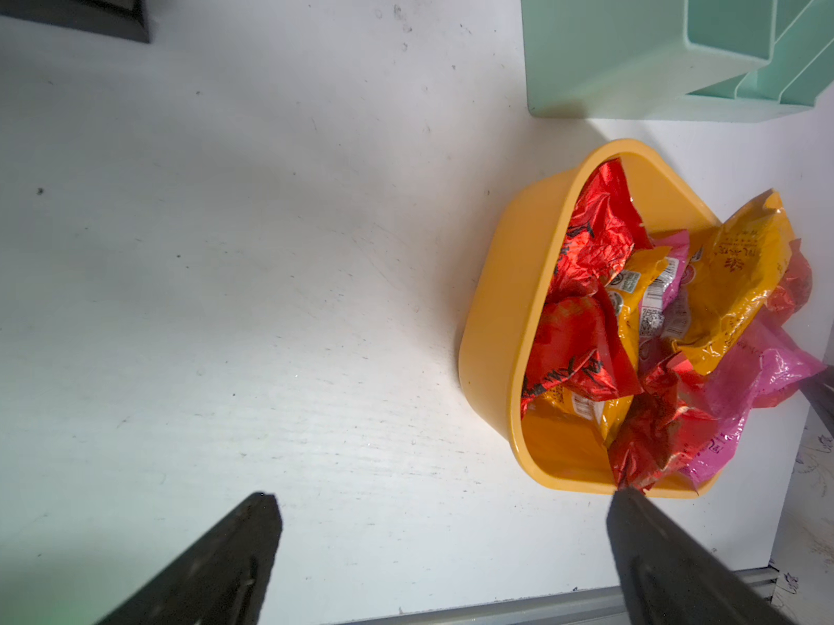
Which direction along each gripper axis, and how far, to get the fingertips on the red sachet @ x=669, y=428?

right by 4.6 in, down by 1.8 in and forward by 2.9 in

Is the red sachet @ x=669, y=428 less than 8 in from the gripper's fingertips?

yes

